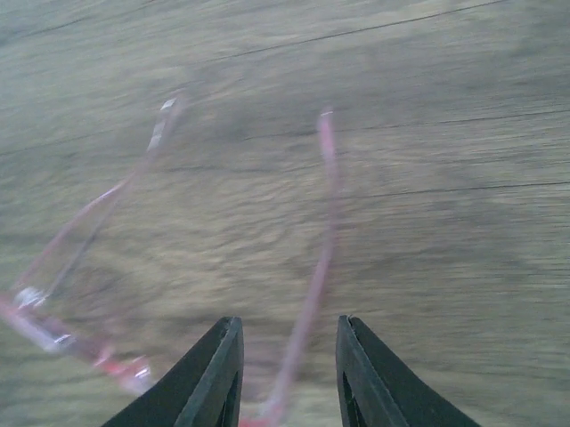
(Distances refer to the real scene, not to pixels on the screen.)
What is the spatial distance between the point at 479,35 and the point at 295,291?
18.1 cm

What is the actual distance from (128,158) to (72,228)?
5.6cm

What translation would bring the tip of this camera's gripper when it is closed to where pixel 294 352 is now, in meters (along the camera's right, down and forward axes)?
(0.003, 0.029, 0.061)

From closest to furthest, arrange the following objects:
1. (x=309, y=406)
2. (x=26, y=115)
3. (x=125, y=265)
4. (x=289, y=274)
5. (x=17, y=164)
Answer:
(x=309, y=406) → (x=289, y=274) → (x=125, y=265) → (x=17, y=164) → (x=26, y=115)

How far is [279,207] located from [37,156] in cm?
19.3

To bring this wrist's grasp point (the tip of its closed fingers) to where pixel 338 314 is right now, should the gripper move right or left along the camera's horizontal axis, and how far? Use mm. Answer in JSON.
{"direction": "right", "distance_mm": 24}

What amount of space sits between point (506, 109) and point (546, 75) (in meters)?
0.029

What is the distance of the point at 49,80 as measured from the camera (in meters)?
0.286

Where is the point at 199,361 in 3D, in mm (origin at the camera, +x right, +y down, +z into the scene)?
(-17, 29, 68)

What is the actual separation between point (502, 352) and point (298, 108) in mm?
161

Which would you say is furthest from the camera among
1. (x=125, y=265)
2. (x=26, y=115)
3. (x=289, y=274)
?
(x=26, y=115)

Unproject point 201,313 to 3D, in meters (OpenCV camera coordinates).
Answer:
(-0.041, 0.050, 0.174)

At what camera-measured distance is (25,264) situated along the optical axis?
21.5cm

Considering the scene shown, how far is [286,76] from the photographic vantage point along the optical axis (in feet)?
0.733

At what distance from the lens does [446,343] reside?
0.470ft

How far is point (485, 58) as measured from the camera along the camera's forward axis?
19.2cm

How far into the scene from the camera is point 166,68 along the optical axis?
0.255 m

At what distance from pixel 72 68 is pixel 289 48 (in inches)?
7.36

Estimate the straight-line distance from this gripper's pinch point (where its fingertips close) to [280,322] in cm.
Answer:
7.1

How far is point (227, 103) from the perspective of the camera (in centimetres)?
22.6

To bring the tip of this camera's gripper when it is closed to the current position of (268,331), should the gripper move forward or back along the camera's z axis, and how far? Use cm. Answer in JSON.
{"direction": "forward", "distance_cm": 6.8}

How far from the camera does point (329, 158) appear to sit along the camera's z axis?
0.628 ft

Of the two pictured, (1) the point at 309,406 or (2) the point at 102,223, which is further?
(2) the point at 102,223

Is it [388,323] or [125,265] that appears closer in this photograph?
[388,323]

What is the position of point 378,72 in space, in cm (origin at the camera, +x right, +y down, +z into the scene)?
(5.7, -8.4, 20.7)

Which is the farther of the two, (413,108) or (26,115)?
(26,115)

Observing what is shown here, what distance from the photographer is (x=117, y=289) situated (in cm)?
19.2
